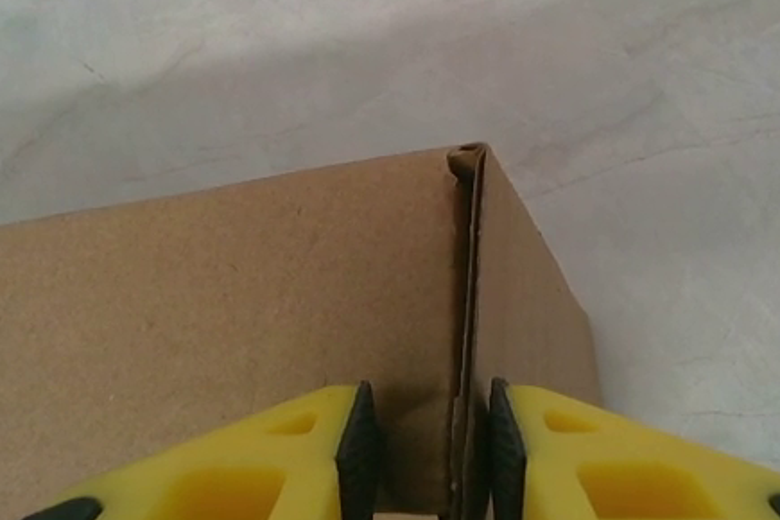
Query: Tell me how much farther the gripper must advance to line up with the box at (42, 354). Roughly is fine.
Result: Ignoring sideways offset, the box at (42, 354) is ahead of the fingertips along the tool axis by 2 cm.
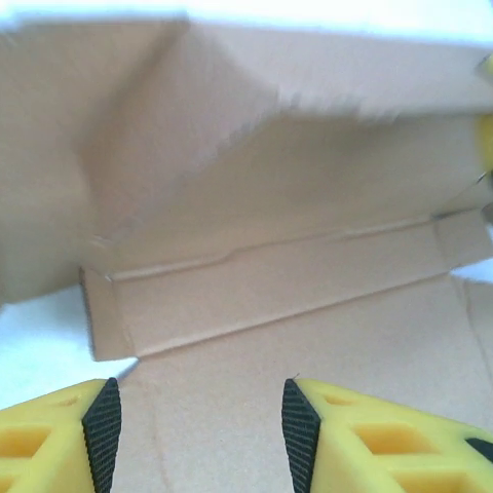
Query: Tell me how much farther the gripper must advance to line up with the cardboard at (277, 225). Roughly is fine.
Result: Ignoring sideways offset, the cardboard at (277, 225) is ahead of the fingertips along the tool axis by 16 cm.
